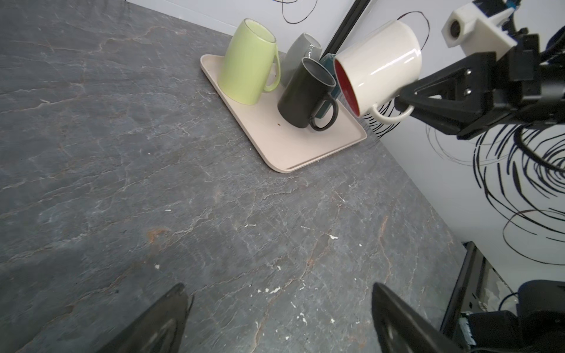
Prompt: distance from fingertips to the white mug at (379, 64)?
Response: 25.6 centimeters

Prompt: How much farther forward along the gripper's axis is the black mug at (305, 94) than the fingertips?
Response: 33.2 centimeters

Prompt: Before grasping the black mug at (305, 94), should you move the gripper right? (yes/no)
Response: yes

